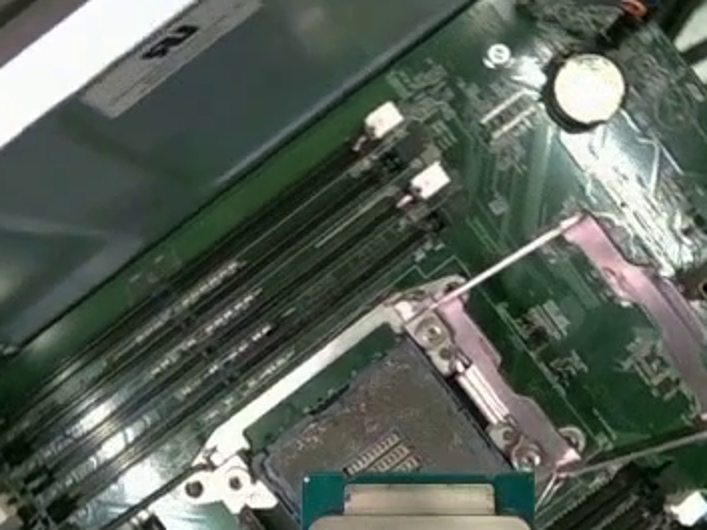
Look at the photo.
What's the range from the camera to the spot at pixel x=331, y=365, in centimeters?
22.9 cm or so.
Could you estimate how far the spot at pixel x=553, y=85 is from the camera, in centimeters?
22.7 cm from the camera.
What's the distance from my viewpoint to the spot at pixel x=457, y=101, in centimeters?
Close to 23.1 cm.
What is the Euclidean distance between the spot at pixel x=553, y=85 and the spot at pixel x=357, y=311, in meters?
The distance is about 0.086 m.
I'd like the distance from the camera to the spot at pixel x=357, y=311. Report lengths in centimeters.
Around 23.0 cm.
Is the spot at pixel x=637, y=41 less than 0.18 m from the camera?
Nope.
